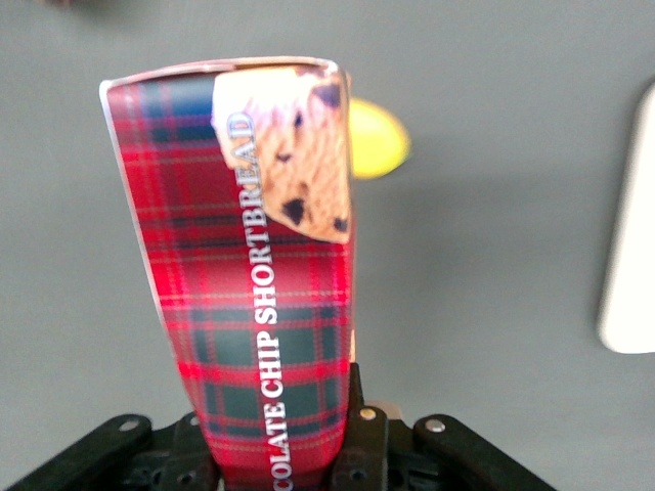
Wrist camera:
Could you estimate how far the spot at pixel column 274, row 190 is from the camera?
about 0.068 m
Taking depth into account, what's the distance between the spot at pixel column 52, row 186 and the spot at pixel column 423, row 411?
about 0.363 m
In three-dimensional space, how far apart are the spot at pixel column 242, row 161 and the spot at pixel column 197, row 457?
about 0.070 m
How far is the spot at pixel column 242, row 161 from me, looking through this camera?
about 0.067 m
